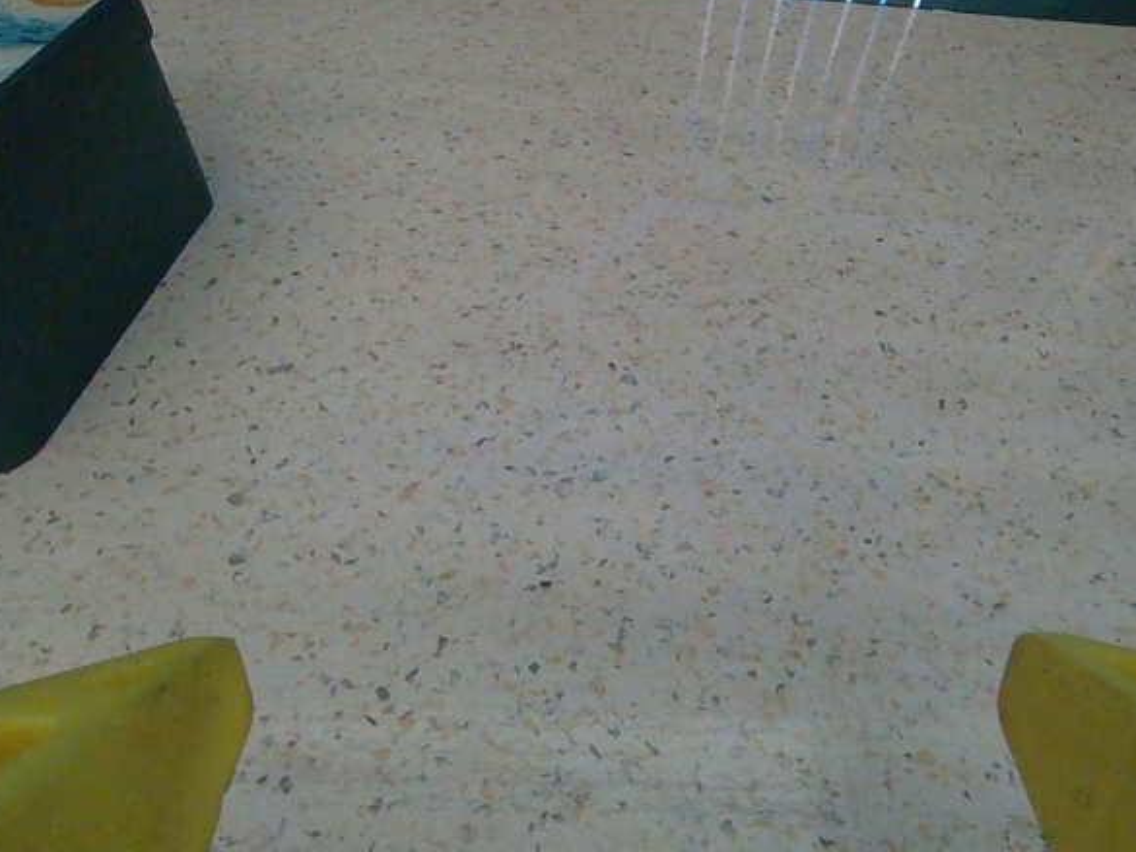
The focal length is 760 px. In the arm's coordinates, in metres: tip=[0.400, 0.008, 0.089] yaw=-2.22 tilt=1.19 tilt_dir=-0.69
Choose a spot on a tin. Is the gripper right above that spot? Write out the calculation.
Tin: at (74, 212)
Where the gripper would land: (590, 825)
Offset right in the image ≈ -0.140 m
Offset up in the image ≈ 0.131 m
Image right, in the arm's axes = (cos(yaw), sin(yaw)) = (cos(-2.22), sin(-2.22)) = (-0.605, -0.797)
Image up, in the arm's axes = (-sin(yaw), cos(yaw)) = (0.797, -0.605)
Move = offset right × image right + offset up × image up = -0.140 × (-0.605, -0.797) + 0.131 × (0.797, -0.605) = (0.189, 0.032) m
Target = tip + move = (0.400, 0.008) + (0.189, 0.032) = (0.589, 0.040) m
Length of the move = √(0.189² + 0.032²) = 0.192 m
Lined up (within 0.02 m)? 0.192 ≥ 0.02, so no
